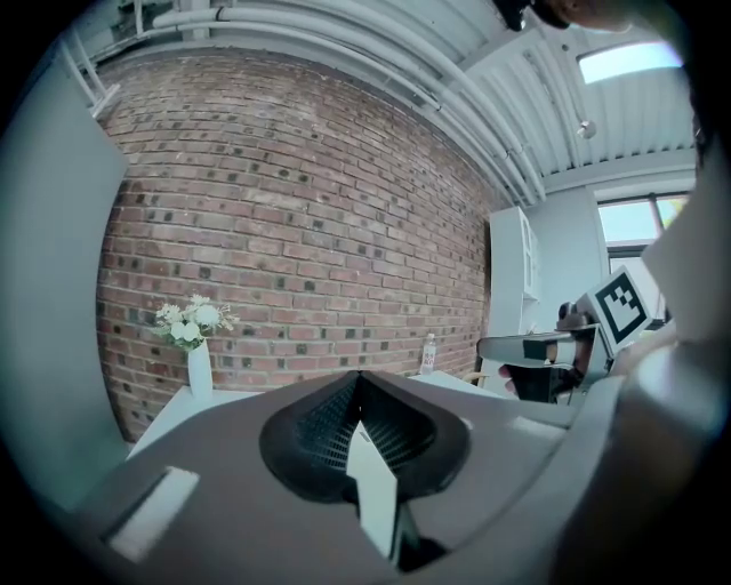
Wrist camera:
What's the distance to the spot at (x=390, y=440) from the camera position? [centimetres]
7.4 centimetres

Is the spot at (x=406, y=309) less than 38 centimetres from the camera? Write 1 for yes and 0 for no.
0

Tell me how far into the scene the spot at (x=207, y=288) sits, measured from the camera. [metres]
0.454 metres

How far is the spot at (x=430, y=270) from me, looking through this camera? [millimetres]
910 millimetres

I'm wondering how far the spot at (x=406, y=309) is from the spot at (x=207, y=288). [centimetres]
82.0 centimetres

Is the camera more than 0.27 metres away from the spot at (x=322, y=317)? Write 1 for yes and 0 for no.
1

